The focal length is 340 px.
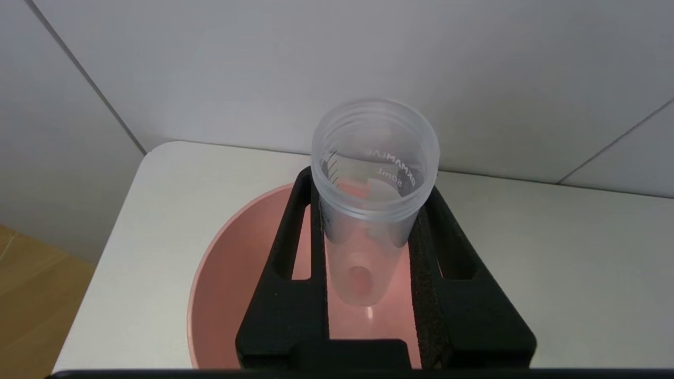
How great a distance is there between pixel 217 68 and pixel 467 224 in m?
0.24

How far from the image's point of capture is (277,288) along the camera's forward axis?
0.254ft

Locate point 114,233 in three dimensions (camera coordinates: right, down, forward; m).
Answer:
(-0.177, 0.038, 0.273)

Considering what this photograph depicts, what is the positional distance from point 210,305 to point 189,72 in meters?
0.15

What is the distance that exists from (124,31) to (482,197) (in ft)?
0.99

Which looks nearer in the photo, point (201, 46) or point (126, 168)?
point (201, 46)

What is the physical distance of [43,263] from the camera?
0.99 meters

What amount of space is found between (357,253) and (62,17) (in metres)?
0.23

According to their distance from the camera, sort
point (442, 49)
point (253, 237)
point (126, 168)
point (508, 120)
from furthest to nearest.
point (126, 168) > point (508, 120) > point (253, 237) > point (442, 49)

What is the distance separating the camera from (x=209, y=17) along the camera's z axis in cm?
19.4

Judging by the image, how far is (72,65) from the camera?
9.18 inches

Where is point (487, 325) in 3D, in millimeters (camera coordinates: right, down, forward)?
(30, 27, 67)

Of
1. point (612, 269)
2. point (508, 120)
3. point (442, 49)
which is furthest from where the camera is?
point (612, 269)

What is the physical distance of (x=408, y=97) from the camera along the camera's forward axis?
9.42 inches

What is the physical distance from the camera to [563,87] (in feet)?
0.72

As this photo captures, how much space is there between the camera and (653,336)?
264 millimetres

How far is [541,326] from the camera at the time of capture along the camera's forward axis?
26.2 cm

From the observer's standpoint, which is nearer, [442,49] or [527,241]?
[442,49]

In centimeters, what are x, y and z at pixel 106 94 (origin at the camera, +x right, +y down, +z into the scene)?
(-17.4, -7.1, 25.8)

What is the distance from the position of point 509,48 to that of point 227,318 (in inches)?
9.26

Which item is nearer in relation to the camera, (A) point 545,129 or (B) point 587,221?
(A) point 545,129

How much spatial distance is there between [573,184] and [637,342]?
13.8 cm

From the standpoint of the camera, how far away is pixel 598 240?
0.30 meters
